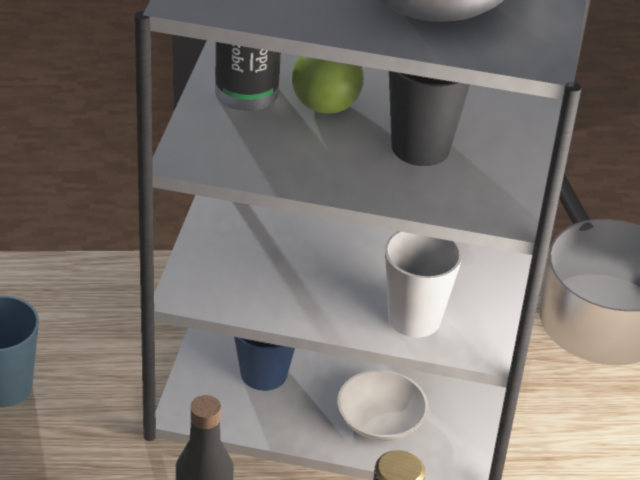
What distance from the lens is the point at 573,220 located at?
2.064 metres

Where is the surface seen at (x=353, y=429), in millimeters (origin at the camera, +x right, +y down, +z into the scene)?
(38, 216, 1841)

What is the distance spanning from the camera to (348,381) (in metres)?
1.887

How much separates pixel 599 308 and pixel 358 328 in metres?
0.361

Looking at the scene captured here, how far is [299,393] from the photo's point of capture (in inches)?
75.17

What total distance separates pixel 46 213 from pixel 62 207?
3.6cm

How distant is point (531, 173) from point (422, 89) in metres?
0.160

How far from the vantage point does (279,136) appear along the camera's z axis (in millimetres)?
1665

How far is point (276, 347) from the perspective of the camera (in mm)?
1850

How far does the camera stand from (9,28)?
3737mm

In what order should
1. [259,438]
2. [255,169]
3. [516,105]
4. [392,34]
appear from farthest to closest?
[259,438], [516,105], [255,169], [392,34]

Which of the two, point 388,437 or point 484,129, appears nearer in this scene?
point 484,129

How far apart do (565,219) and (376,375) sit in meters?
1.516

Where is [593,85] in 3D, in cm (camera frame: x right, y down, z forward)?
(62.7, -35.4, 370.3)

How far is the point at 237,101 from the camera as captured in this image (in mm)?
1688

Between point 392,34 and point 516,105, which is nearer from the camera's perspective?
point 392,34

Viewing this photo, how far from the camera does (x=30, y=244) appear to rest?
125.44 inches
